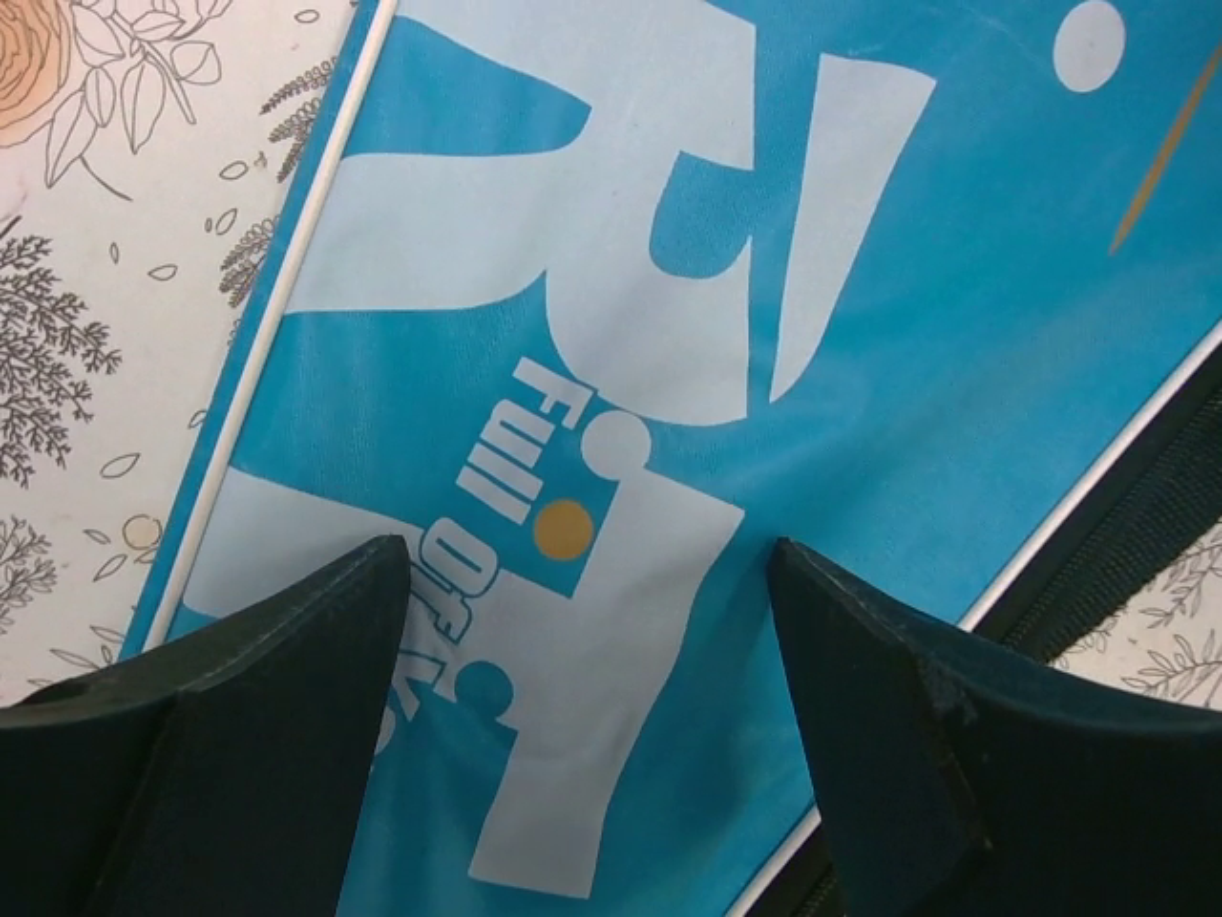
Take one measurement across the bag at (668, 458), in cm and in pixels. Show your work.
True size ≈ 20.0 cm
Edge pixels: (193, 458), (1114, 458)
Size in the image = 1114 - 193 = 921 px
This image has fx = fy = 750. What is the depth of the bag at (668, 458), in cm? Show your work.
Distance from the camera = focal length * true size / size in the image = 750 * 20.0 / 921 = 16.3 cm
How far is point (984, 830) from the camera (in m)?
0.07
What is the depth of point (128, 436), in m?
0.15
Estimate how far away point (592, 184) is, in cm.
14.9
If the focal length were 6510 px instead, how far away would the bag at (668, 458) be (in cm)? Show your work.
Distance from the camera = focal length * true size / size in the image = 6510 * 20.0 / 921 = 141.4 cm
